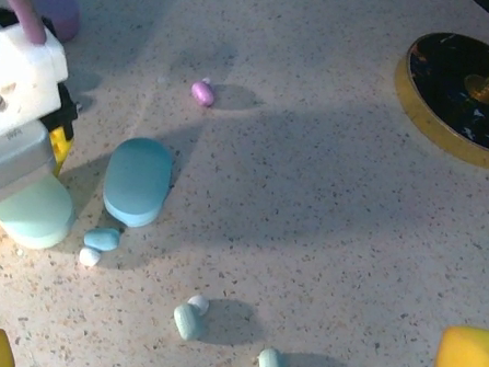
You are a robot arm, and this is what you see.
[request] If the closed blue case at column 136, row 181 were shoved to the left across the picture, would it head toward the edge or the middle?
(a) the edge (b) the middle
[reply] a
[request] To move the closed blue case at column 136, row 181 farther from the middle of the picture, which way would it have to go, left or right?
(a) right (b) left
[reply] b
